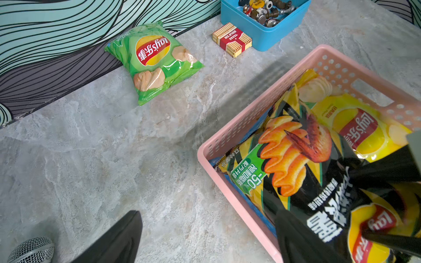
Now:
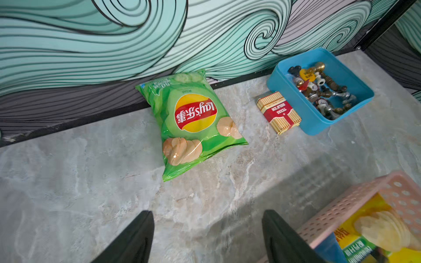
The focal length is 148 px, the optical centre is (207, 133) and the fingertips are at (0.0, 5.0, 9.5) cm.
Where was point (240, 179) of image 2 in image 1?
[205, 97]
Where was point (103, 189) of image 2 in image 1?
[99, 130]
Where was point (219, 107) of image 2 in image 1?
[172, 40]
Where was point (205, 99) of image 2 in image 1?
[159, 37]
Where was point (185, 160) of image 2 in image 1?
[153, 85]
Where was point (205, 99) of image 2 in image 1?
[159, 36]
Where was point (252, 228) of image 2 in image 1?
[218, 127]
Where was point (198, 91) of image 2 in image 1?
[153, 33]
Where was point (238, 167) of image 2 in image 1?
[202, 90]
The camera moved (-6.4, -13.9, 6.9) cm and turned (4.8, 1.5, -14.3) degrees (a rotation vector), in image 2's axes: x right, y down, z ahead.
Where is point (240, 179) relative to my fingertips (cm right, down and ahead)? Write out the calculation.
Same point in image 1: (205, 97)
Lens distortion: small, but non-square pixels can throw off triangulation
Depth ≈ 30.1 cm
Right of the camera ≈ 6.6 cm
Down from the camera ≈ 8.7 cm
From the fingertips = (right, down, depth) - fingertips = (6.6, 8.7, 30.1) - (0.0, 5.0, 9.5) = (6.6, 3.7, 20.6) cm
Between the fingers? no
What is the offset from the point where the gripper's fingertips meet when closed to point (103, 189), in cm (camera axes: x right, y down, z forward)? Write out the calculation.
Same point in image 1: (99, 130)
Lens distortion: small
Corrected for the turn = (99, 130) rotated by (-4.8, -1.5, 14.3) degrees = (96, 115)
Disparity in y = 115 - 189 = -74 px
Pixels from centre = 115 - 133 = -18 px
Depth = (focal length * move down - pixels from centre * move ahead) / disparity = (148 * (-13.9) - (-18) * 6.9) / (-74) = (-2057.2 - (-124.2)) / (-74) = -1933 / (-74) = 26.1 cm
Right of the camera ≈ -18.4 cm
Down from the camera ≈ 9.3 cm
From the fingertips = (right, down, depth) - fingertips = (-18.4, 9.3, 26.1) - (0.0, 5.0, 9.5) = (-18.4, 4.3, 16.6) cm
Between the fingers? no
